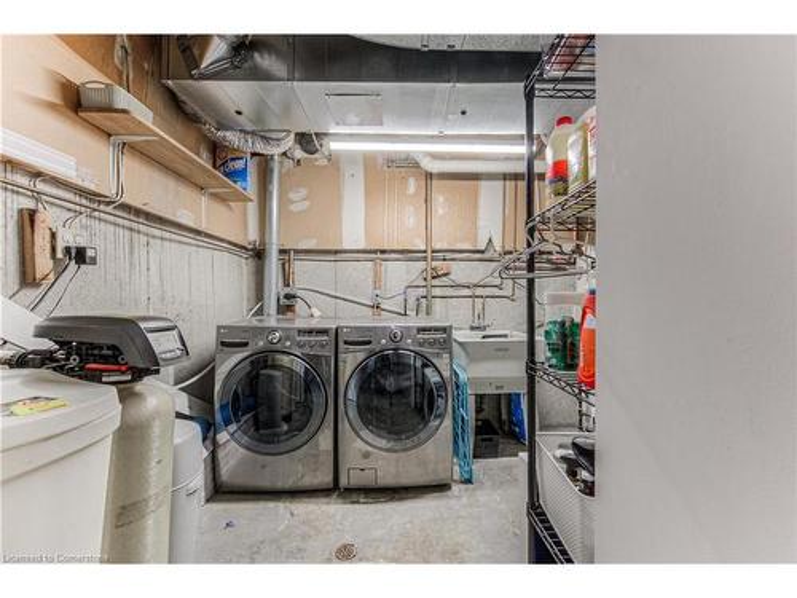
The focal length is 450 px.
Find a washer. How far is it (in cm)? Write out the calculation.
Position in the image: (274, 405)
Edges: (273, 490), (278, 318)
Apparent span = √((278 - 273)² + (490 - 318)²) = 172 px
Actual span ≈ 93.8 cm
Depth = focal length · actual span / apparent span = 450 · 93.8 / 172 = 245.4 cm
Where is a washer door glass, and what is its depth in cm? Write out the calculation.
Position in the image: (273, 402)
Edges: (222, 412), (325, 393)
Apparent span = √((325 - 222)² + (412 - 393)²) = 105 px
Actual span ≈ 57.5 cm
Depth = focal length · actual span / apparent span = 450 · 57.5 / 105 = 246.4 cm
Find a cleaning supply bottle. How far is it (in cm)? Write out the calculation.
Position in the image: (587, 340)
Edges: (587, 386), (590, 289)
Apparent span = √((590 - 587)² + (386 - 289)²) = 97 px
Actual span ≈ 29.1 cm
Depth = focal length · actual span / apparent span = 450 · 29.1 / 97 = 135.0 cm
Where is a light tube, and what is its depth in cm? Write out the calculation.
Position in the image: (426, 147)
Edges: (330, 145), (525, 149)
Apparent span = √((525 - 330)² + (149 - 145)²) = 195 px
Actual span ≈ 125.5 cm
Depth = focal length · actual span / apparent span = 450 · 125.5 / 195 = 289.6 cm
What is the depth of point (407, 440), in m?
2.515
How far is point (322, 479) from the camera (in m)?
2.485
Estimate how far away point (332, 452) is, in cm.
249.0
